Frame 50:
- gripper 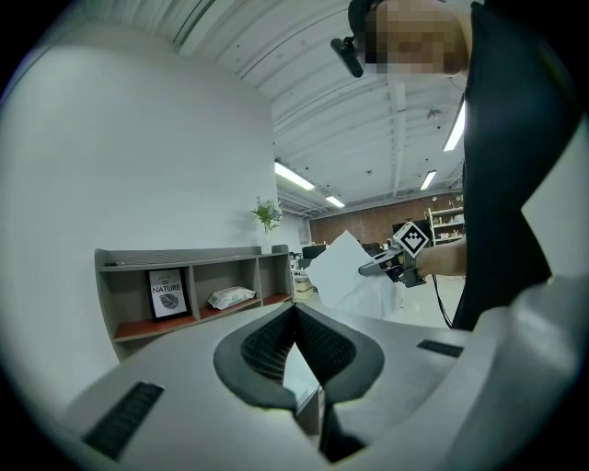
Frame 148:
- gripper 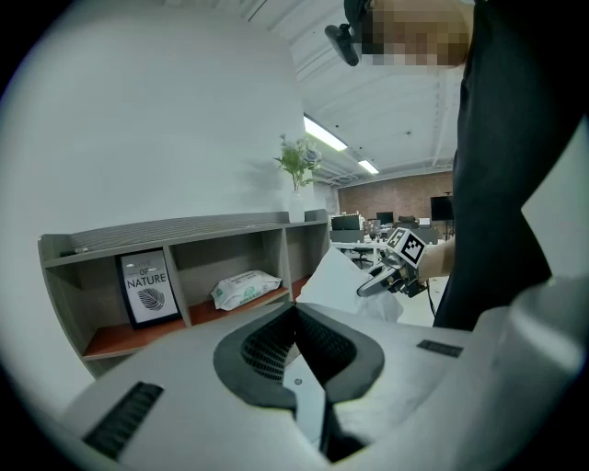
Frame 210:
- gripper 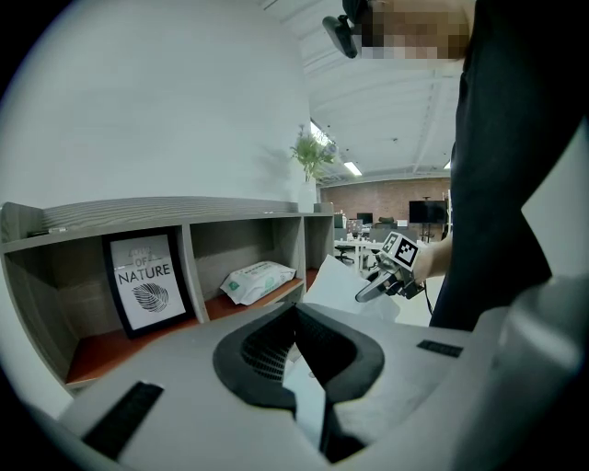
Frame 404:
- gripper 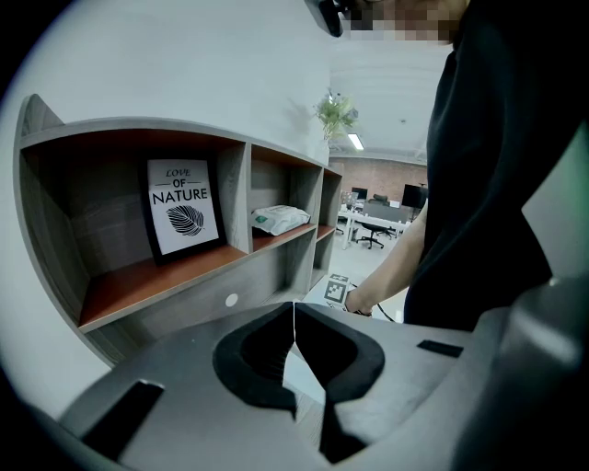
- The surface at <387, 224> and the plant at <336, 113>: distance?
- roughly 2.39m
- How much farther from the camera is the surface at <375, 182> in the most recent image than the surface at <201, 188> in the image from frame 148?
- 3.80m
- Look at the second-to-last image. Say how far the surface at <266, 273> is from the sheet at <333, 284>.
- roughly 0.19m
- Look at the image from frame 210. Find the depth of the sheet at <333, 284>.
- roughly 0.36m
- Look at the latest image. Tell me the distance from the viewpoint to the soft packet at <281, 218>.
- roughly 0.37m
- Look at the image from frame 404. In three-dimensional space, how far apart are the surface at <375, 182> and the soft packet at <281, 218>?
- roughly 5.02m
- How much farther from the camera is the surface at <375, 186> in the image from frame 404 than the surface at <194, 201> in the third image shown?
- 3.92m
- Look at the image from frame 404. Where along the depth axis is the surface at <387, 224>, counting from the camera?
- roughly 2.24m
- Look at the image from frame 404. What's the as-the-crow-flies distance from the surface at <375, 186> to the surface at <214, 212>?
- roughly 5.16m
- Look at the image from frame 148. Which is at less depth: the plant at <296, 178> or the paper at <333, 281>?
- the paper
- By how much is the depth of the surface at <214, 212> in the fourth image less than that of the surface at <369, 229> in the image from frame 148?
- 2.23m
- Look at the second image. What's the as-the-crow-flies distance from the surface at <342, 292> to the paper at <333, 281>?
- roughly 0.04m
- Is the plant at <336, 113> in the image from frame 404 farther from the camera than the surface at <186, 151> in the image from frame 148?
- yes
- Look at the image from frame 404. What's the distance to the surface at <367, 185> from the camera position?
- roughly 4.30m
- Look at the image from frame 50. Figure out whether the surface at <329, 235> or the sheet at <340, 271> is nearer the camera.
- the sheet at <340, 271>
